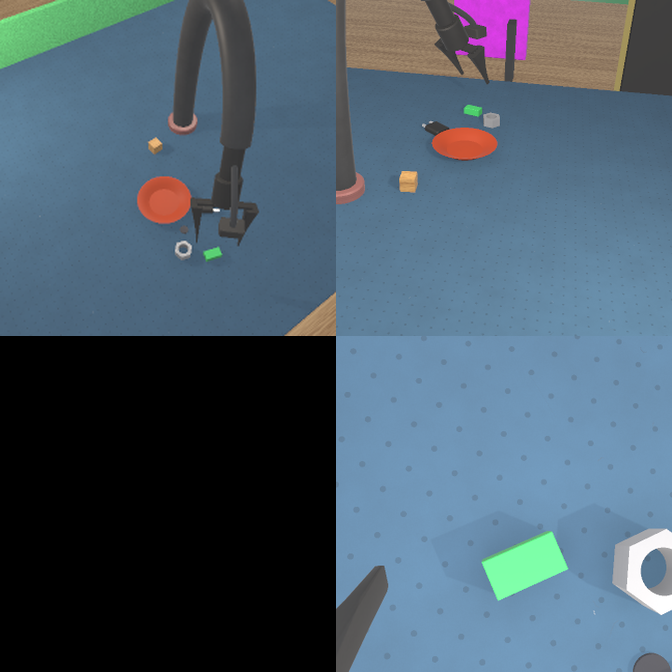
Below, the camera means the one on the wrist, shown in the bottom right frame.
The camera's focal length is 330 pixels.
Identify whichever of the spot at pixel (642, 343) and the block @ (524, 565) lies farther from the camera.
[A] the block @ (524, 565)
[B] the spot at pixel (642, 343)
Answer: [B] the spot at pixel (642, 343)
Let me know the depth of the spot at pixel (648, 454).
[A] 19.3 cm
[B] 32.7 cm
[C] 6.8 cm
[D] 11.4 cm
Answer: [A] 19.3 cm
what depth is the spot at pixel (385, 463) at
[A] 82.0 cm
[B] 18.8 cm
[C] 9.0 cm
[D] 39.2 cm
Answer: [B] 18.8 cm
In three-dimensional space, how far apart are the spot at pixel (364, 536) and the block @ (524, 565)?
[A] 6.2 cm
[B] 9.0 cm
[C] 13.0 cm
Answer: [B] 9.0 cm
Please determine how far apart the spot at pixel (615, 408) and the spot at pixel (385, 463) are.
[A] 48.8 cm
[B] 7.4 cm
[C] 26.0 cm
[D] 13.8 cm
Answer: [D] 13.8 cm
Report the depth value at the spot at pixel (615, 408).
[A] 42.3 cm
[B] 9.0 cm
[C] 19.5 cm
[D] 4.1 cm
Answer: [C] 19.5 cm
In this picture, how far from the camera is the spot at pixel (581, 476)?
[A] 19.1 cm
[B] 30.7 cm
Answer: [A] 19.1 cm
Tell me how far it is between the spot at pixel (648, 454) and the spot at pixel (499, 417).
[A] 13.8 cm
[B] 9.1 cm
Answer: [B] 9.1 cm
